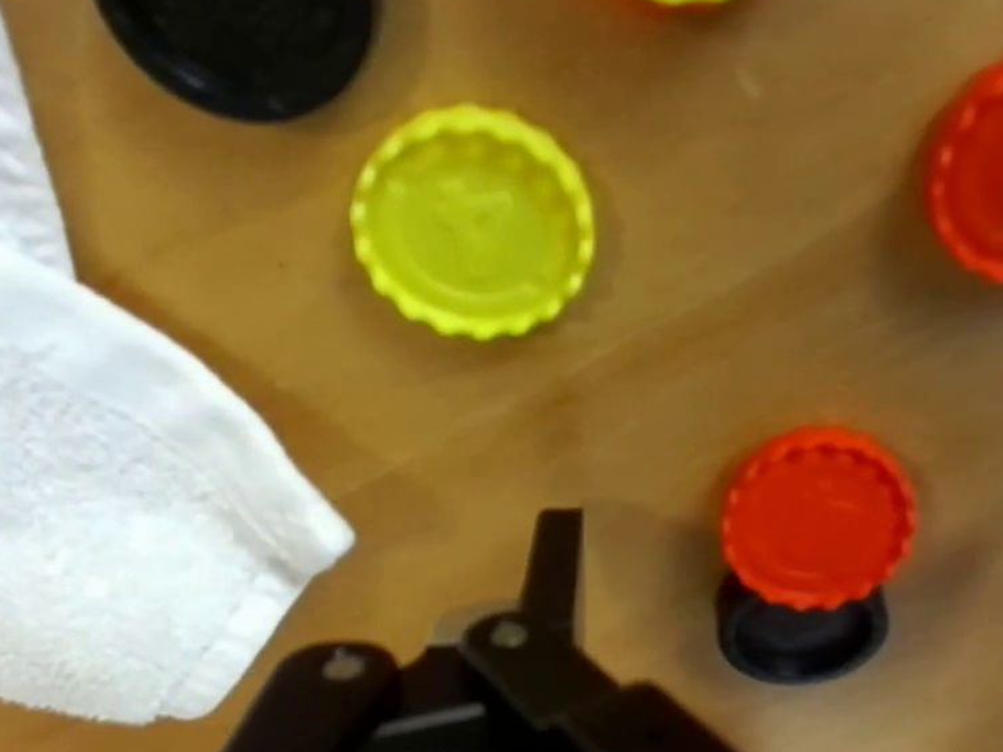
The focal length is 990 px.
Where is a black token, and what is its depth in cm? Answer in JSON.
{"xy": [240, 14], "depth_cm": 11.4}
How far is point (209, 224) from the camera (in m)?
0.137
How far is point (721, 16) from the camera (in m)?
0.120
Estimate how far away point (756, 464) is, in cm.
16.0
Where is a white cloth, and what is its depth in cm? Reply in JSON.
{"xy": [49, 533], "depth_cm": 15.4}
